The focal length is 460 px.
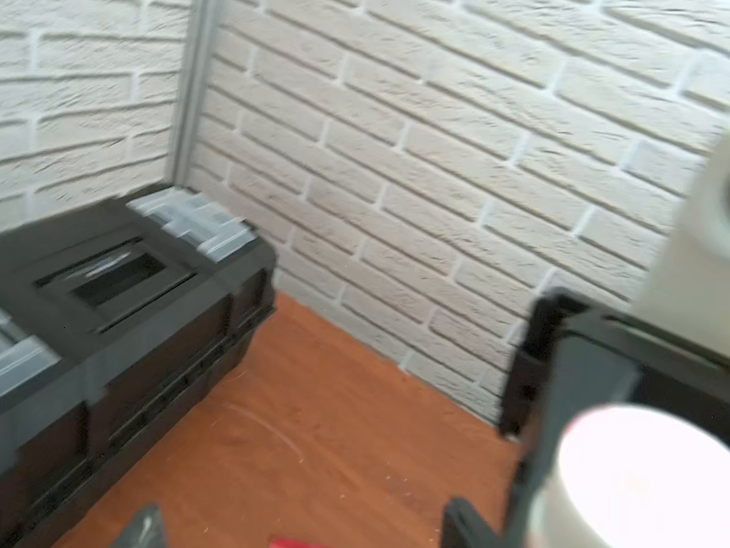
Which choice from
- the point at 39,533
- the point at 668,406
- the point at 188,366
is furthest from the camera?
the point at 188,366

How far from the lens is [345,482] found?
1.830 feet

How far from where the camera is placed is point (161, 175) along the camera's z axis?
2.488ft

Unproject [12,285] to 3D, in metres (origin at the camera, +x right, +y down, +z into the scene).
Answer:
(-0.284, 0.009, 0.342)

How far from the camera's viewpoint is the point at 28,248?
376 mm

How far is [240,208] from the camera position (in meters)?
0.796

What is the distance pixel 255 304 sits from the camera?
55.2cm

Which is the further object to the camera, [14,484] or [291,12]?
[291,12]

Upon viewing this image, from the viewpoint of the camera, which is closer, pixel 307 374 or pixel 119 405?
pixel 119 405

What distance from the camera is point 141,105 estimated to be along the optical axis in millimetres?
642

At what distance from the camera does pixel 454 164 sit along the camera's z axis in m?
0.656

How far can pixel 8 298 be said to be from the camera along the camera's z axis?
0.332 meters

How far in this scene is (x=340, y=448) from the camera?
593 mm

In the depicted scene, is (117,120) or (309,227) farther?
(309,227)

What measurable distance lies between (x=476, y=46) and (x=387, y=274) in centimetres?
32.6

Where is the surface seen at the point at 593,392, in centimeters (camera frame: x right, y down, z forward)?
(6.2, 3.0, 14.0)

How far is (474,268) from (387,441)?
0.259 meters

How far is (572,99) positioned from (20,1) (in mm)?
620

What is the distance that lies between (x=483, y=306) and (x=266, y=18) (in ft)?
1.686

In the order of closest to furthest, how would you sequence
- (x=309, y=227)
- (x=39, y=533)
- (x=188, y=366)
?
(x=39, y=533) → (x=188, y=366) → (x=309, y=227)

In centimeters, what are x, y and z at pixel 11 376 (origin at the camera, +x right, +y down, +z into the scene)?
(-23.9, 6.5, 28.9)

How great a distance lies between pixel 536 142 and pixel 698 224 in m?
0.516

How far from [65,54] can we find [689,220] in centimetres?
60.9
